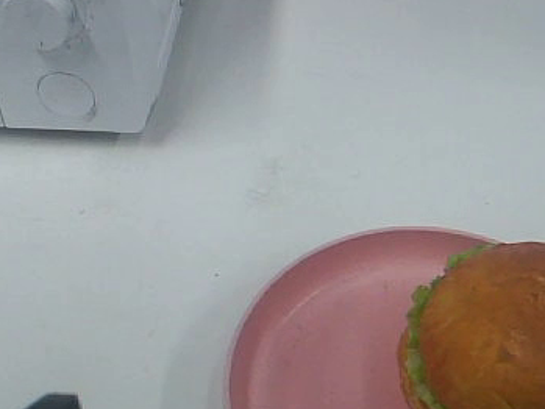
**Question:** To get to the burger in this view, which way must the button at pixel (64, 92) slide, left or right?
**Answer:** right

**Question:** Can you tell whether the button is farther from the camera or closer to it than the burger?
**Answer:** farther

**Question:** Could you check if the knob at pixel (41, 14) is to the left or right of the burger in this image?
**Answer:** left

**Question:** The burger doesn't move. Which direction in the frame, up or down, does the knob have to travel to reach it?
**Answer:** down

